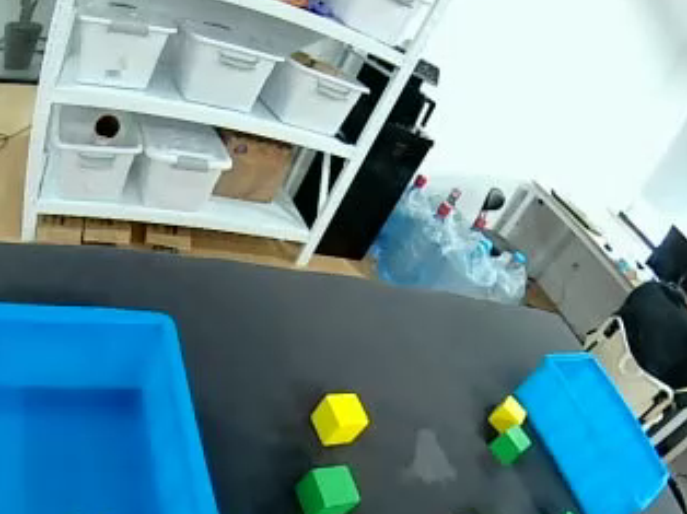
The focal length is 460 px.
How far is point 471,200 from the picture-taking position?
270.6 centimetres

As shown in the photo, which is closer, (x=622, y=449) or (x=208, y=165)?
(x=622, y=449)

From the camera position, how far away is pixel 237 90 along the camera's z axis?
1.42m

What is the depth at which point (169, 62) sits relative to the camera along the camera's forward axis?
1.48 metres

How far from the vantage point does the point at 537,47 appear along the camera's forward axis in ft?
7.40

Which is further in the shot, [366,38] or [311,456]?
[366,38]

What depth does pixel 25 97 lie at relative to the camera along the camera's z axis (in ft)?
6.91

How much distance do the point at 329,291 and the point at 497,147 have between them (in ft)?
7.68

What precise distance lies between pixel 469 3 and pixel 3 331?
7.829ft

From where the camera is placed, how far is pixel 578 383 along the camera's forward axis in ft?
2.05

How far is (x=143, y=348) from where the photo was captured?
0.907 feet

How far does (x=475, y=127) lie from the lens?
7.972ft

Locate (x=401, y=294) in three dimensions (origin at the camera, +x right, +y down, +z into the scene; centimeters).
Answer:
(7.7, 4.8, 61.2)

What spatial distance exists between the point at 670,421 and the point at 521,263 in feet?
3.86

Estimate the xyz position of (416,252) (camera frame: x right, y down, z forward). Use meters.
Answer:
(0.325, -0.026, 2.039)

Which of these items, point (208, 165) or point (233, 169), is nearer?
point (208, 165)

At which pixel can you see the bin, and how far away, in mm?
[27, 482], 201 mm

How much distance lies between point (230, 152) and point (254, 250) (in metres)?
0.44
